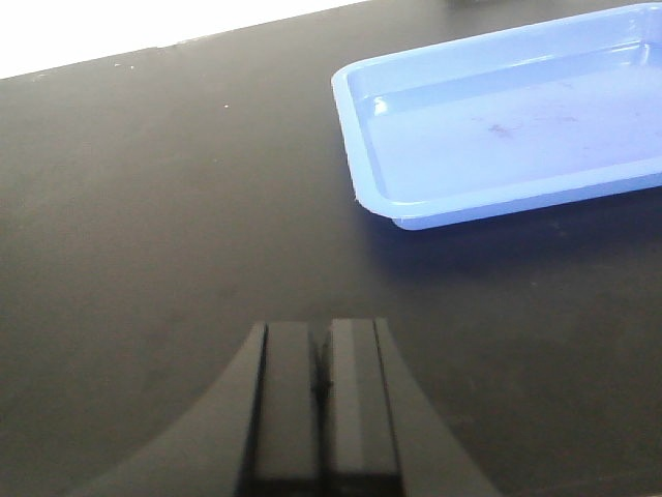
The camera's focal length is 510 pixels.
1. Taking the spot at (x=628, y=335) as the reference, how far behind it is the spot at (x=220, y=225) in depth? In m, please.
by 0.133 m
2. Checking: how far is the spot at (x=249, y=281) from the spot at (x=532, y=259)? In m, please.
Looks like 0.167 m.
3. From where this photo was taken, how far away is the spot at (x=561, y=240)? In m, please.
Around 0.295 m.
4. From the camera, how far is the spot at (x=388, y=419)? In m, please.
It's about 0.079 m away.
